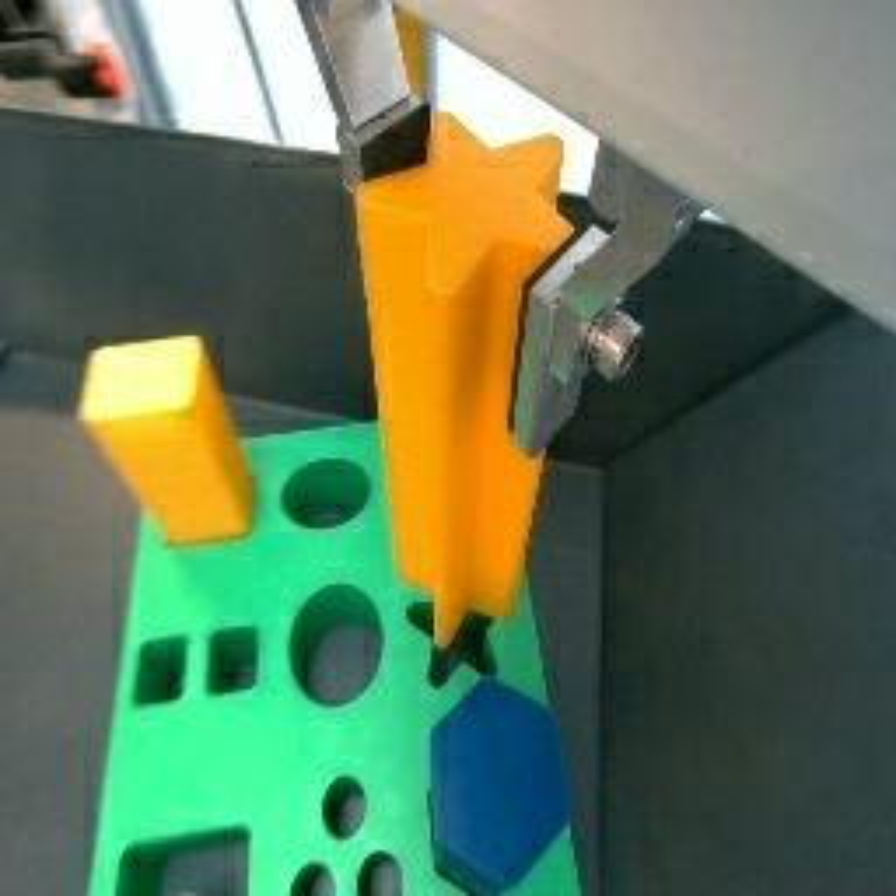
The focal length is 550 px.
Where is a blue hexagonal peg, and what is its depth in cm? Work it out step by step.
Position in the image: (502, 778)
Opposite edges: (432, 785), (565, 785)
Span in the image = 565 − 432 = 133 px
Physical span ≈ 4.4 cm
Distance from the camera = focal length × physical span / span in the image = 550 × 4.4 / 133 = 18.2 cm
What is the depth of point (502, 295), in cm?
13.7
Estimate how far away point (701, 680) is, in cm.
29.2
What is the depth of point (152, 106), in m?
0.407
